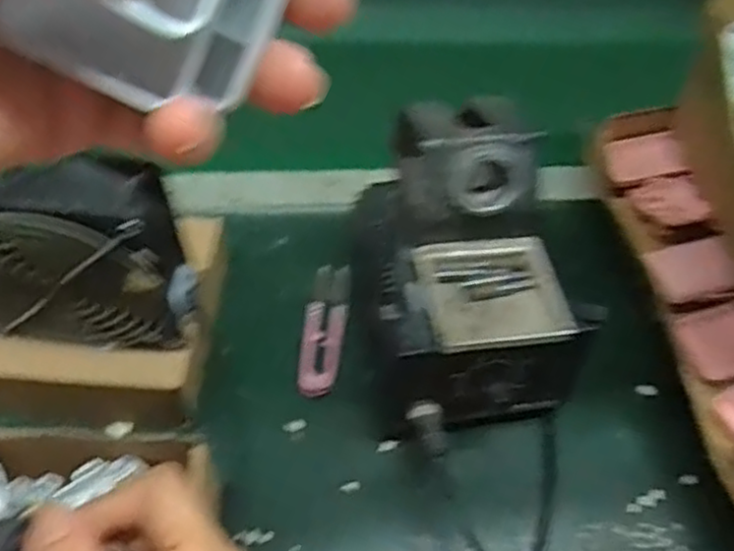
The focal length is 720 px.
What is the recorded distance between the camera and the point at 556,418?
1.542 ft

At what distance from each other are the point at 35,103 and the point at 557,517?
0.37 metres

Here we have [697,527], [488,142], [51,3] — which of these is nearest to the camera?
[51,3]

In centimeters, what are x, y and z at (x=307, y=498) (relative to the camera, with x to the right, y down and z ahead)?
(-3.6, 13.3, 43.2)

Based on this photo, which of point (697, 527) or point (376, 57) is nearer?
point (697, 527)

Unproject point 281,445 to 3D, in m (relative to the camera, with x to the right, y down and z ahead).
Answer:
(-0.053, 0.105, 0.449)

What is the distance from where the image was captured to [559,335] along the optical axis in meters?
0.38

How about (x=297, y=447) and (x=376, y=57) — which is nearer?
(x=297, y=447)

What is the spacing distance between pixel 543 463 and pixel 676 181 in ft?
0.84

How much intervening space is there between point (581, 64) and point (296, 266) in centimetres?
34.1

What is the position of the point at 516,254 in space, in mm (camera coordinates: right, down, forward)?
(86, -12, 418)

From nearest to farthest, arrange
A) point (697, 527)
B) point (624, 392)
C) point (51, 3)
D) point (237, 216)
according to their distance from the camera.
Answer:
point (51, 3) → point (697, 527) → point (624, 392) → point (237, 216)

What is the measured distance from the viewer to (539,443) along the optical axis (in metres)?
0.46

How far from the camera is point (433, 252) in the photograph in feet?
1.35

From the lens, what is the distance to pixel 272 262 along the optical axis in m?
0.53

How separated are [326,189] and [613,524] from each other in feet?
1.05

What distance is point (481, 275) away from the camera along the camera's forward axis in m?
0.41

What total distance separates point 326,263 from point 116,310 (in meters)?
0.18

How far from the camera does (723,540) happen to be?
42.6cm

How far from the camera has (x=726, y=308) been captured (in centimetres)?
51.2

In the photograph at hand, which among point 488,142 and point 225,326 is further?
point 225,326

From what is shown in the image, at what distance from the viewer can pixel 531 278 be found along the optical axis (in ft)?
1.34

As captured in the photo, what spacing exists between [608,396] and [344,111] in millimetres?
325
